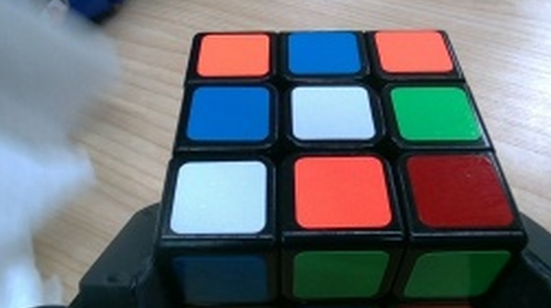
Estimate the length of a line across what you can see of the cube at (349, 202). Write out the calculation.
Real size ≈ 5.0 cm
Edges: (162, 202), (512, 202)
Size in pixels = 512 - 162 = 350 px
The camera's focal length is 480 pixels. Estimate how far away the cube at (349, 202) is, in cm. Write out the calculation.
Distance from the camera = focal length · real size / size in pixels = 480 · 5.0 / 350 = 6.9 cm
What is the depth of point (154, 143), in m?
0.163
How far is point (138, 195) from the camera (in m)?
0.149
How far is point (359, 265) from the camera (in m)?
0.067
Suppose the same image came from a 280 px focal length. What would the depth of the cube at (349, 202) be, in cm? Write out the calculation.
Distance from the camera = focal length · real size / size in pixels = 280 · 5.0 / 350 = 4.0 cm
